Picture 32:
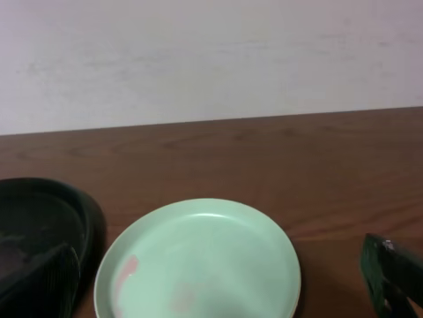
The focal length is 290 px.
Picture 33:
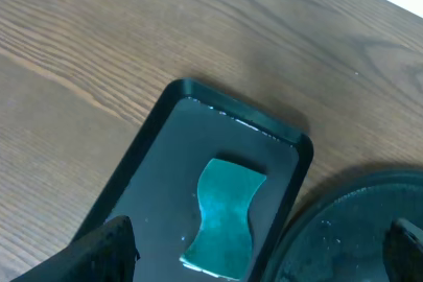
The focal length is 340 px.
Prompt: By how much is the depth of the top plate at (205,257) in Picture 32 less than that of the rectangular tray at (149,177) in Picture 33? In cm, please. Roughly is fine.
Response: 10

